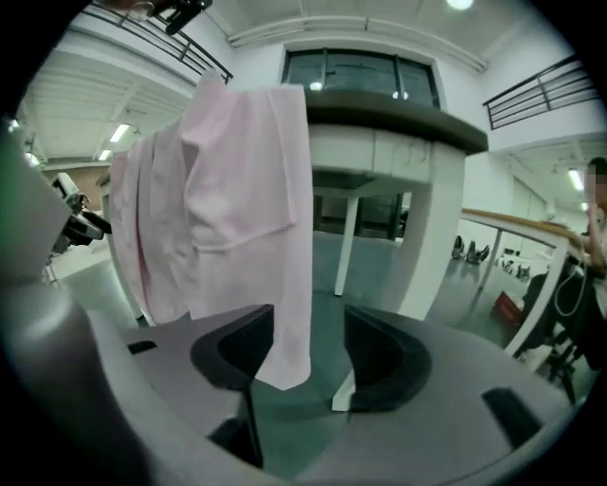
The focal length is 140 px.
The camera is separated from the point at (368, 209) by 261 cm.
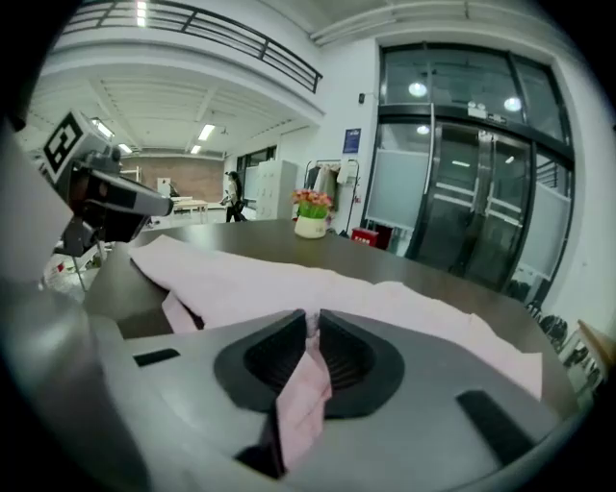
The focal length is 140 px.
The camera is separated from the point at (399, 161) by 195 cm.
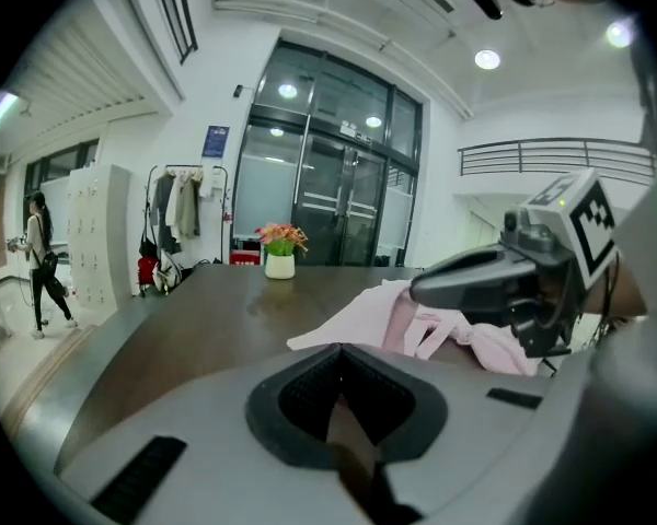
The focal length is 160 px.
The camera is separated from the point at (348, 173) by 267 cm.
